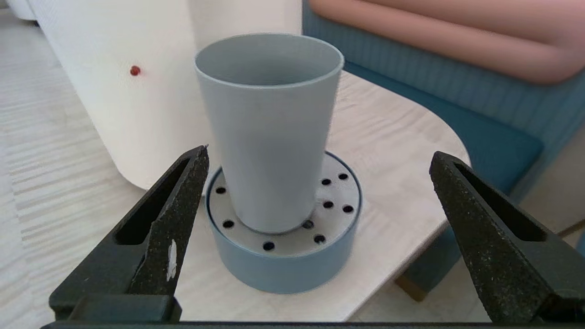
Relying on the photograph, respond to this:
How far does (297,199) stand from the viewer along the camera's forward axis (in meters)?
0.185

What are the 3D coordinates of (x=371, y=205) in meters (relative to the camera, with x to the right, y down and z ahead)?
(0.077, 0.036, 0.282)

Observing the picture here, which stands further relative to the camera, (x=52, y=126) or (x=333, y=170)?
(x=52, y=126)

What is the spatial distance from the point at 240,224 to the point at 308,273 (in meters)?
0.058

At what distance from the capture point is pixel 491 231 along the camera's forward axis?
0.263 feet

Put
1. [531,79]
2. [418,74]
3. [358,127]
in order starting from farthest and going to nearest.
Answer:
1. [418,74]
2. [531,79]
3. [358,127]

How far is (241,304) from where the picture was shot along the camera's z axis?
215 millimetres

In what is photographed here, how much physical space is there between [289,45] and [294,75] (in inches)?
0.70

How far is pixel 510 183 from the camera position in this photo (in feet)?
2.452

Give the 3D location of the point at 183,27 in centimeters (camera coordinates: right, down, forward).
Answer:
(-6.5, -8.5, 18.4)

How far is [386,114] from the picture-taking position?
403mm

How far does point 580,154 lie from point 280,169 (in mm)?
1060

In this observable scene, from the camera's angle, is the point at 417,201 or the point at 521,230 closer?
the point at 521,230

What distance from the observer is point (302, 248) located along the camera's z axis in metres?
0.194

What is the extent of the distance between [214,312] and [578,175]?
1.101 metres

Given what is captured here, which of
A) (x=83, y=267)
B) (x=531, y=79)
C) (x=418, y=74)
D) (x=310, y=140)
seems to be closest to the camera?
(x=83, y=267)

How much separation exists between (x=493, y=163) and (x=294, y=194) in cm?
78.6

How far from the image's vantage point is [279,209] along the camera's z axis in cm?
18.6

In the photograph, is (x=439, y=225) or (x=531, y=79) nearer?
(x=439, y=225)

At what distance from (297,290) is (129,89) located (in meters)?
0.182

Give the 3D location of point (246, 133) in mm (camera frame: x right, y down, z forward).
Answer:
(-20, -16, 144)

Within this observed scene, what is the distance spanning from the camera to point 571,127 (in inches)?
31.10

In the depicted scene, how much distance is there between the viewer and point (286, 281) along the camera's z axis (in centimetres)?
20.6
